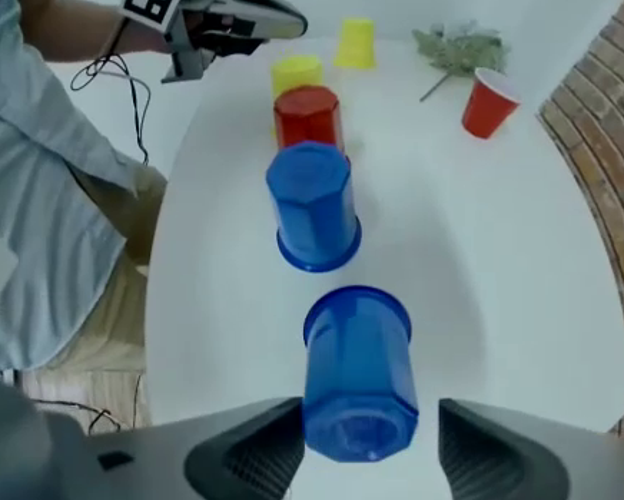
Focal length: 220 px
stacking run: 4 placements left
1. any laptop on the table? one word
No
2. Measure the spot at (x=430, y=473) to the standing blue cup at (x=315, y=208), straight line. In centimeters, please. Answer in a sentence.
The distance from the spot at (x=430, y=473) to the standing blue cup at (x=315, y=208) is 22.1 cm.
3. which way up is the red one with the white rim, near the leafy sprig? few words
upright, open end up
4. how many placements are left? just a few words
4 placements
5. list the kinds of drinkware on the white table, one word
Cups
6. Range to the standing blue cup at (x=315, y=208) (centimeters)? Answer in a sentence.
The standing blue cup at (x=315, y=208) lies at roughly 12.8 cm from the camera.
